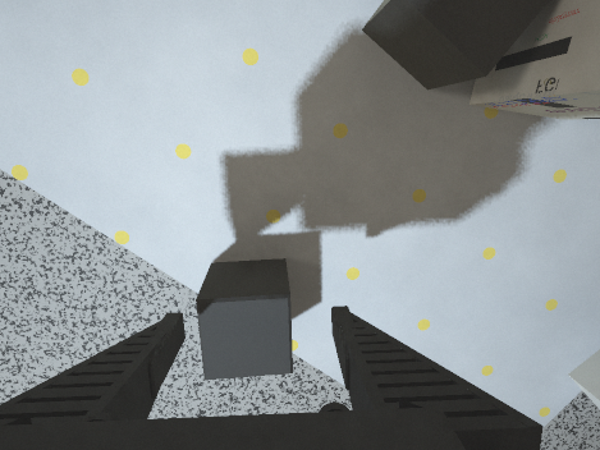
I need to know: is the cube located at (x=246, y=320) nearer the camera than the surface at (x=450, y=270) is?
Yes.

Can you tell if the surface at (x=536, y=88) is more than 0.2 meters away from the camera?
No.

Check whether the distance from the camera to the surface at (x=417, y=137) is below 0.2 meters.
Yes.

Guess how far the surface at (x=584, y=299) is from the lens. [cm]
It's about 17.6 centimeters away.

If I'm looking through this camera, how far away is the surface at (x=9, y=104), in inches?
Looks like 4.7 inches.

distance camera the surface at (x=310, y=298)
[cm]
About 16.0 centimeters.

